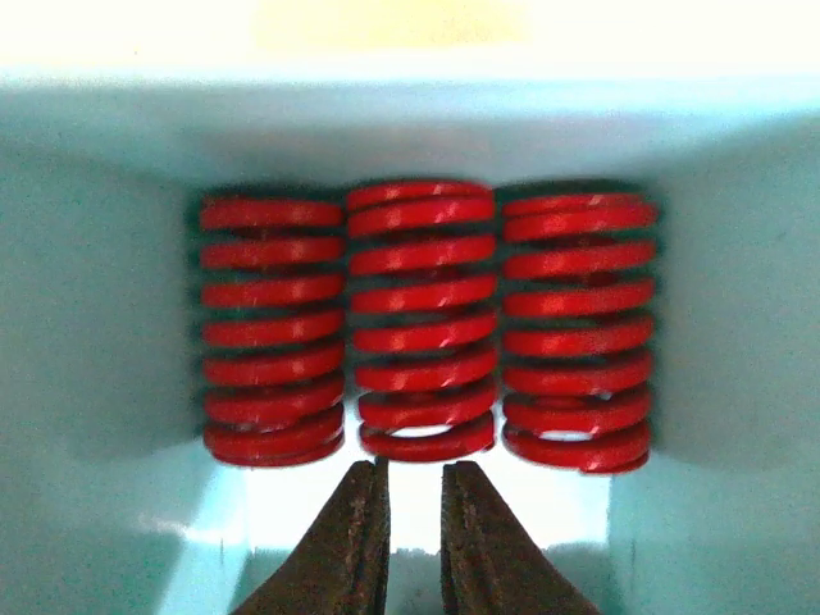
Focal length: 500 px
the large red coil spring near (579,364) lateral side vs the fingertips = right
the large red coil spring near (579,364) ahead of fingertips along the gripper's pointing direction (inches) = 0.2
